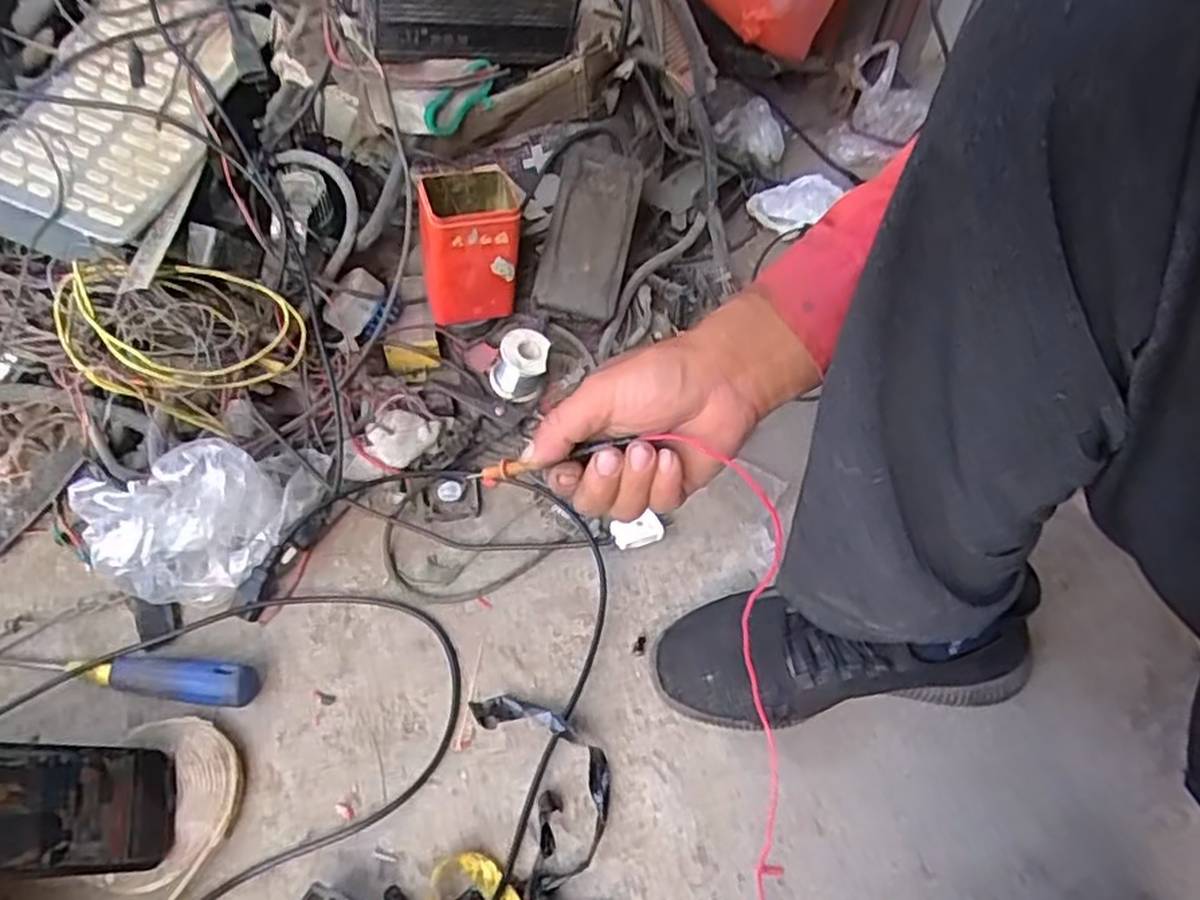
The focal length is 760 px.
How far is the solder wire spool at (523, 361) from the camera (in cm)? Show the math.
Endpoints: (533, 329), (509, 401)
Physical size ≈ 7.6 cm
Size in the image = √((533 - 509)² + (401 - 329)²) = 76 px
Depth = focal length · physical size / size in the image = 760 · 7.6 / 76 = 76.0 cm
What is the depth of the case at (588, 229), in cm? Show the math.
Endpoints: (607, 139), (565, 314)
Physical size ≈ 18.6 cm
Size in the image = √((607 - 565)² + (314 - 139)²) = 180 px
Depth = focal length · physical size / size in the image = 760 · 18.6 / 180 = 78.5 cm
